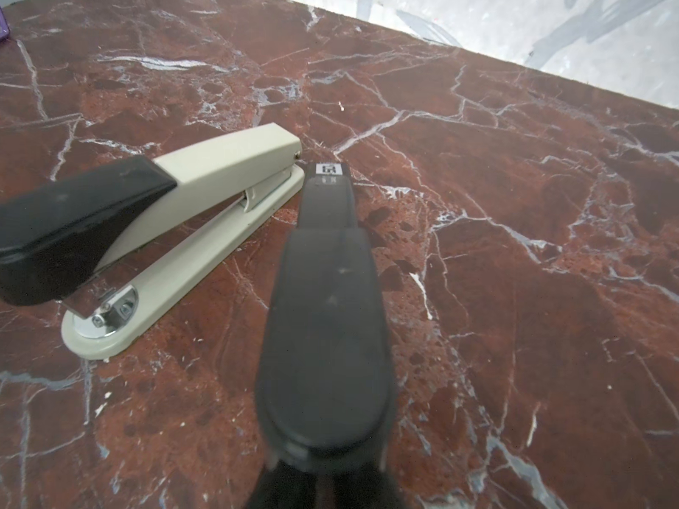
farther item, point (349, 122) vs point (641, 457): point (349, 122)
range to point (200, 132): 8.5 in
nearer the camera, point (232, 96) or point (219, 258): point (219, 258)
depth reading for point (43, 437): 4.4 in
